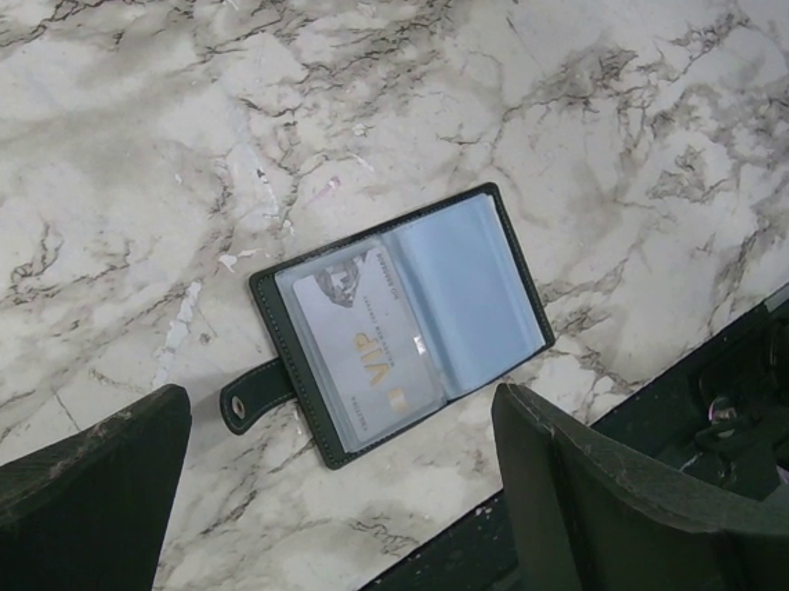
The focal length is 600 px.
Operator: Measure longest side of the pale VIP card near (x=361, y=322). Measure in meters. Use a full sentence.
Robot: In the real world, the longest dimension of the pale VIP card near (x=361, y=322) is about 0.087 m.
Operator: how far the pale VIP card near (x=361, y=322) from the card holder near (x=402, y=311)
Measure in meters. Use a full sentence.
Robot: The estimated distance from the card holder near (x=402, y=311) to the pale VIP card near (x=361, y=322) is 0.024 m.
